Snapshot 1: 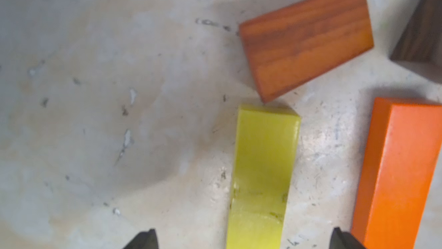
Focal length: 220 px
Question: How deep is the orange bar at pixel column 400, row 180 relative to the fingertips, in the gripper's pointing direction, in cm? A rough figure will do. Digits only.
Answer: 2

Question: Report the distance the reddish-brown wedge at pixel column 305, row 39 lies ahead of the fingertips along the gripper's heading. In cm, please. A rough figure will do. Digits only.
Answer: 3

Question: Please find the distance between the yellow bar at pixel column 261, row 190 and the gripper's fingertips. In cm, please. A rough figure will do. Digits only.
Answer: 2

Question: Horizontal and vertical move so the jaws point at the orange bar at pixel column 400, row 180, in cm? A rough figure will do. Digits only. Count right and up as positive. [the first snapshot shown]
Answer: 8, 1

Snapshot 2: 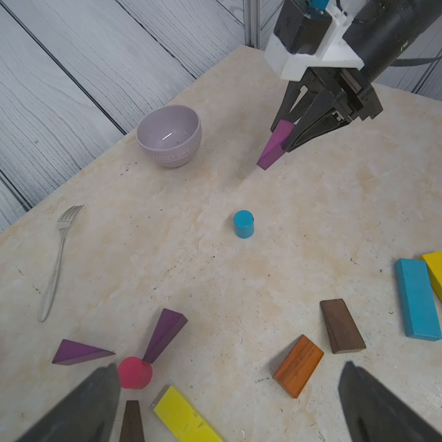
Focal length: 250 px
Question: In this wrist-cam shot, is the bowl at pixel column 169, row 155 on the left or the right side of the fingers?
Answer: left

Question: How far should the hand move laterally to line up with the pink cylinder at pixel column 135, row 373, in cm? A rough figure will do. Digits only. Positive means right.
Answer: -9

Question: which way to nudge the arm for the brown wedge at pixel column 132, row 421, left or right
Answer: left

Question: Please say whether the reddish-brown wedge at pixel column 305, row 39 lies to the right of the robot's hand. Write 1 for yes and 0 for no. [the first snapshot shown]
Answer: 1

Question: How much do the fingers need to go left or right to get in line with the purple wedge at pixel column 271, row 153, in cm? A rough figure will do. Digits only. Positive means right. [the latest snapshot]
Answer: 6

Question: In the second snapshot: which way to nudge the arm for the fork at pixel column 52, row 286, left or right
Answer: left

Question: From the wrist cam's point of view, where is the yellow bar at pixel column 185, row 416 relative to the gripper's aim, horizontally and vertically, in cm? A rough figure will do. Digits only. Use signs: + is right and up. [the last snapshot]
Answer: -4, -18

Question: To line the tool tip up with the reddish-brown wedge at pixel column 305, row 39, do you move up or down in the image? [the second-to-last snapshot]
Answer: up

